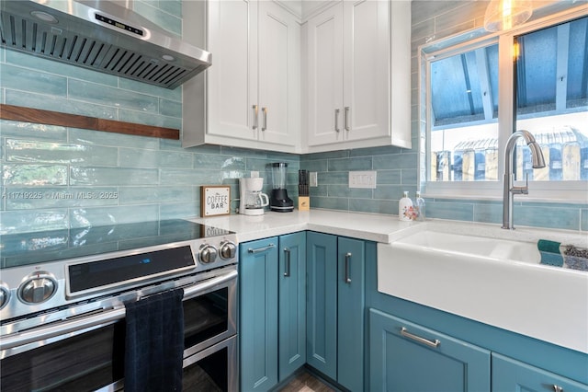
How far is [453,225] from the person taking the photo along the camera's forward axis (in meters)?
1.50

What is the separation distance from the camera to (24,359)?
2.35 feet

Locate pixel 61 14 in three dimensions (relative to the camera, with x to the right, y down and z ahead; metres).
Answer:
(-0.78, -0.61, 0.88)

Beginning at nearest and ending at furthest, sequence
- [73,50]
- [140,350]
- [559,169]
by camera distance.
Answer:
[140,350] → [73,50] → [559,169]

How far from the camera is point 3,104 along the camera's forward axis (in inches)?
44.0

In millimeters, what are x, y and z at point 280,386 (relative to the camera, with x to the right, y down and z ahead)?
(-76, 1084, 1482)

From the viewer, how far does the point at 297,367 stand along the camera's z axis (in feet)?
4.88

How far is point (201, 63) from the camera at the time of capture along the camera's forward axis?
1.26m

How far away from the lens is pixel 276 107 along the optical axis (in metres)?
1.80

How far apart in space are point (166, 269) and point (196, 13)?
4.76 feet

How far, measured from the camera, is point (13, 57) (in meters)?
1.14

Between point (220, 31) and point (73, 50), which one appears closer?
point (73, 50)

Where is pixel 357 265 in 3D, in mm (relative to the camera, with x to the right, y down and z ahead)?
(317, 344, 1292)

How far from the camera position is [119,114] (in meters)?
1.43

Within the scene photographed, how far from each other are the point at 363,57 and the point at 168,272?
5.26ft

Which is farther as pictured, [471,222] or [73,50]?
[471,222]

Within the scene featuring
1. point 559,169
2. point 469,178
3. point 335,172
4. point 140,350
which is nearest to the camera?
point 140,350

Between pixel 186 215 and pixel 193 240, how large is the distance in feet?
2.22

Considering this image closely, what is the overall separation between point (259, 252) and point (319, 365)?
773 millimetres

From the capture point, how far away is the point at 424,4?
1.69 meters

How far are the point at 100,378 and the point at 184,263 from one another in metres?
0.42

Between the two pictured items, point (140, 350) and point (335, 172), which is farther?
point (335, 172)

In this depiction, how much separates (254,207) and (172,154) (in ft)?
2.03
